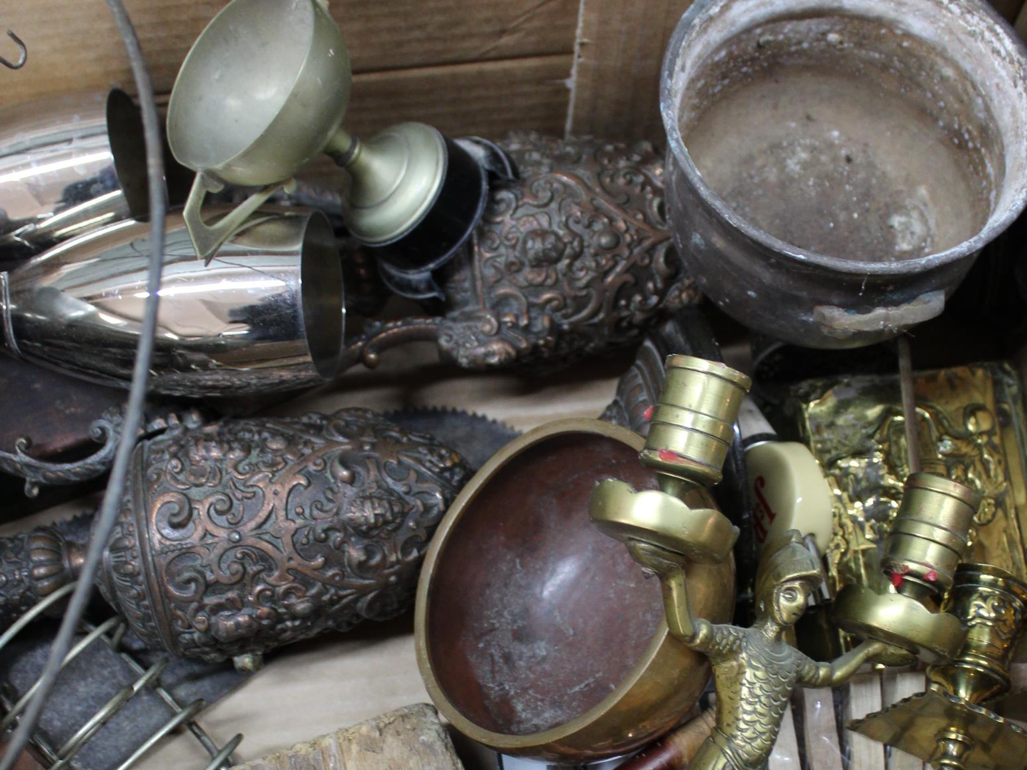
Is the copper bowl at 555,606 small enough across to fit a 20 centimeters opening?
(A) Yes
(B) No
(A)
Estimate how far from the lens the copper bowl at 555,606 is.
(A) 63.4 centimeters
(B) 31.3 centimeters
(A)
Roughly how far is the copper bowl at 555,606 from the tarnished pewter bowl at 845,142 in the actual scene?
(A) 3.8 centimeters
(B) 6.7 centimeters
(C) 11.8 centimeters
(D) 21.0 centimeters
(D)
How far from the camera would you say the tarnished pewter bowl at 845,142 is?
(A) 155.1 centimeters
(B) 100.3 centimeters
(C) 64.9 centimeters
(C)
